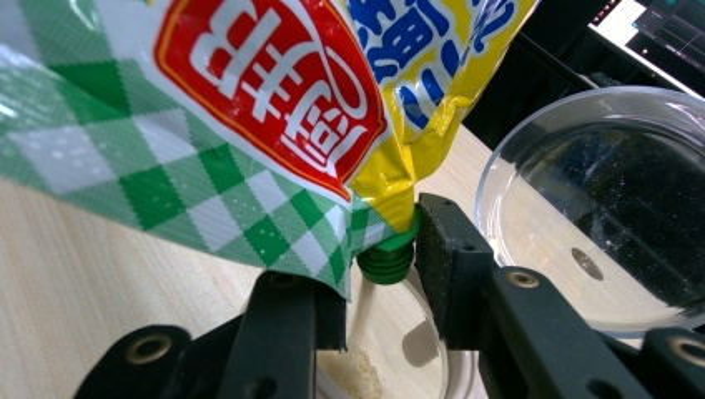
Question: If I'm looking through this camera, how far away is the green spout at column 386, row 258?
Answer: 3.6 inches.

Question: If I'm looking through this camera, how far away is the spot at column 559, row 173?
Answer: 5.5 inches.

Question: If I'm looking through this camera, how far away is the spot at column 423, row 80?
Answer: 3.2 inches.

Question: If I'm looking through this camera, how far away is the spot at column 622, row 354?
Answer: 2.5 inches.

Question: If I'm looking through this camera, how far away is the spot at column 579, row 140?
Answer: 5.2 inches.

